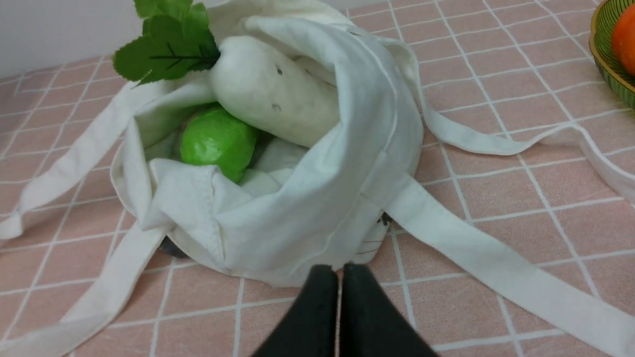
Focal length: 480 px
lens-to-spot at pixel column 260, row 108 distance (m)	0.316
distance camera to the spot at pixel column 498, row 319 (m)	0.250
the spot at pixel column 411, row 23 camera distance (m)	0.512
